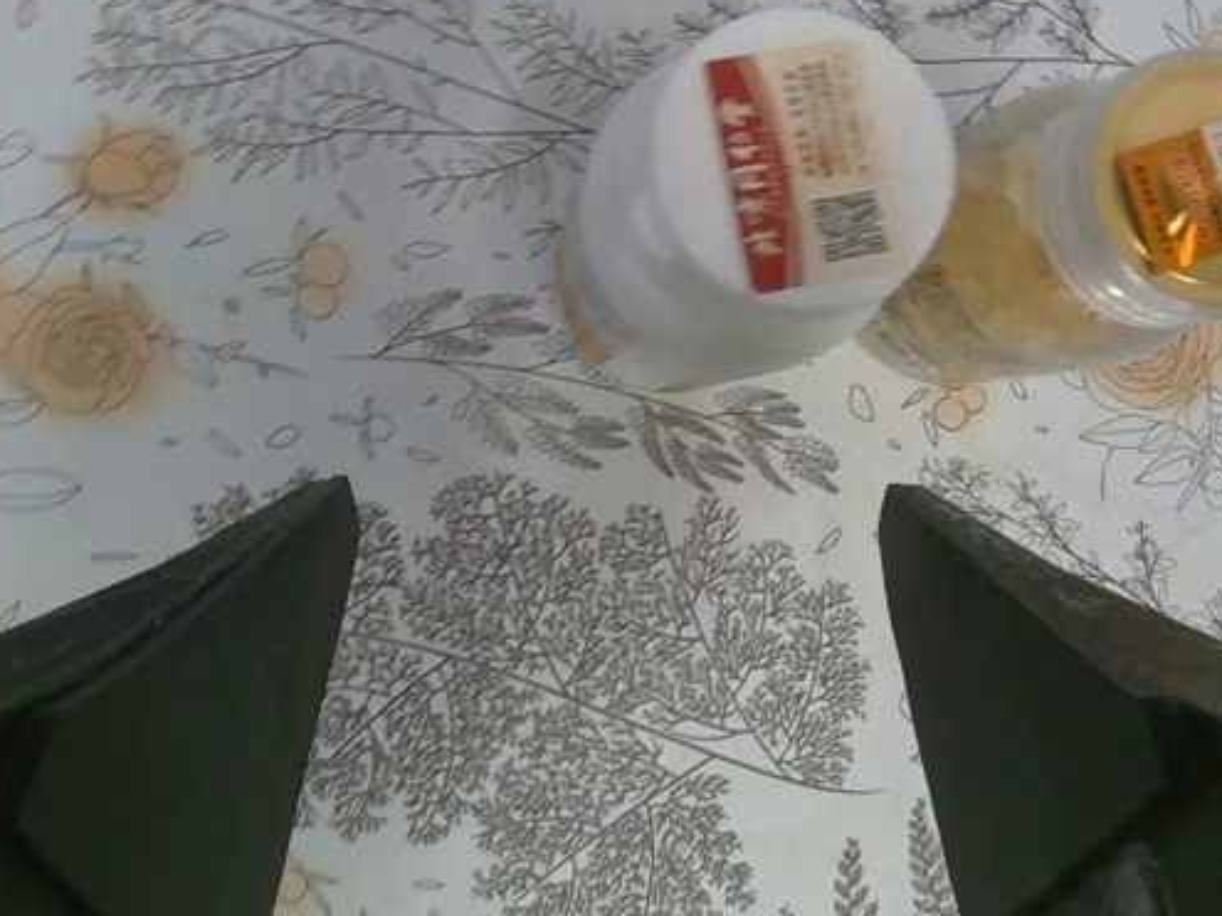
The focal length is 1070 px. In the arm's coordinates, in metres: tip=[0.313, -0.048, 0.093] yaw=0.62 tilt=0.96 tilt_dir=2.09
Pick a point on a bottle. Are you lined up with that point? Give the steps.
Bottle: pixel (766, 183)
Where the gripper would land if it went straight down: (562, 492)
Offset right in the image: about 0.015 m
Offset up in the image: about 0.041 m
Image right, in the arm's axes = (cos(yaw), sin(yaw)) = (cos(0.62), sin(0.62)) = (0.814, 0.581)
Image up, in the arm's axes = (-sin(yaw), cos(yaw)) = (-0.581, 0.814)
Move = offset right * image right + offset up * image up = 0.015 * (0.814, 0.581) + 0.041 * (-0.581, 0.814) = (-0.012, 0.042) m
Target = tip + move = (0.313, -0.048) + (-0.012, 0.042) = (0.301, -0.006) m
Distance to move = sqrt((-0.012)^2 + 0.042^2) = 0.044 m
Lined up (within 0.02 m)? 0.044 >= 0.02, so no
